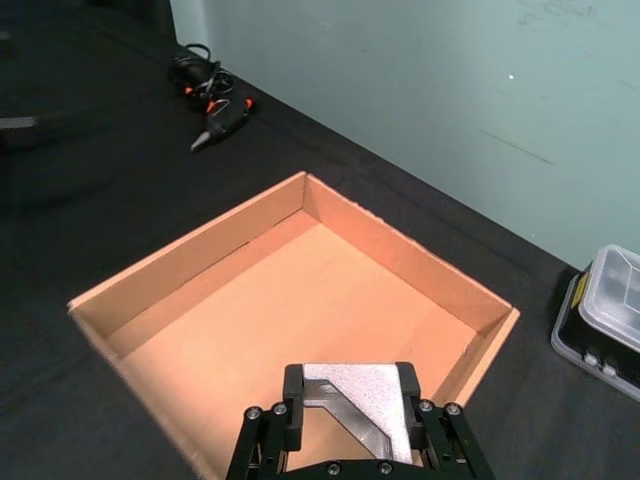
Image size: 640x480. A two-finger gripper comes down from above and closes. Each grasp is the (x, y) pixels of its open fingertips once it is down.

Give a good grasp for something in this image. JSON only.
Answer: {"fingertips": [[415, 388], [479, 436]]}

